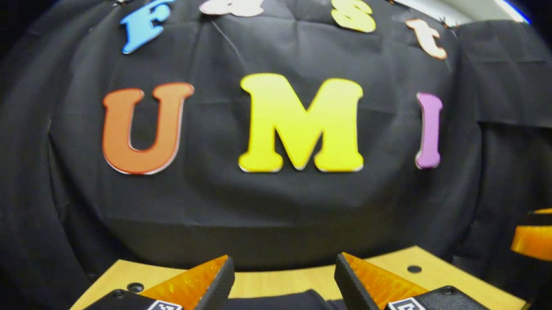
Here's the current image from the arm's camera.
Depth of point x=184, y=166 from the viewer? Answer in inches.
about 17.9 inches
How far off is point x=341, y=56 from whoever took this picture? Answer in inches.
about 19.6 inches
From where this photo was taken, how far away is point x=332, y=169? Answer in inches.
about 19.4 inches
